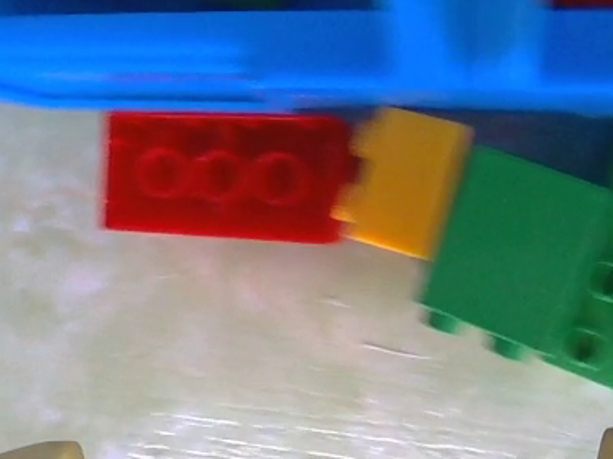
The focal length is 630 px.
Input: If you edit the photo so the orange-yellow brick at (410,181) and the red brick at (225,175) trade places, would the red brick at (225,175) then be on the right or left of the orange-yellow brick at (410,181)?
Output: right
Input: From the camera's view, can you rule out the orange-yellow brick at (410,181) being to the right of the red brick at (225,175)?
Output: no
